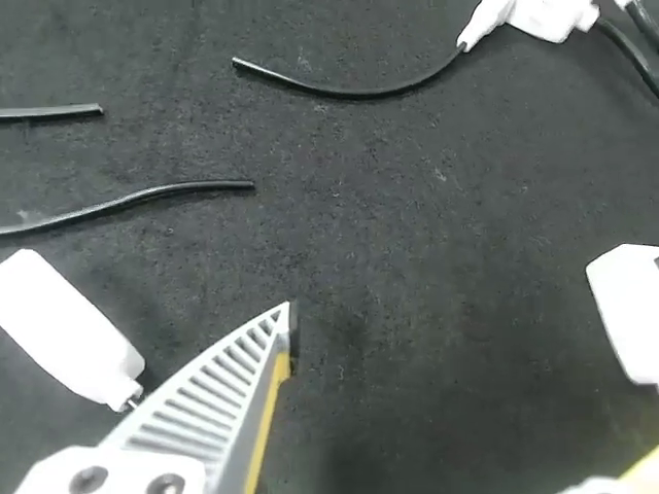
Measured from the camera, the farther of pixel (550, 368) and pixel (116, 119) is pixel (116, 119).
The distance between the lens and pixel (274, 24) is 24.0 centimeters.
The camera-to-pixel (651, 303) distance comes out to 16.3 centimeters.
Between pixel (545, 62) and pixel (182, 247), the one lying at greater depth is pixel (545, 62).
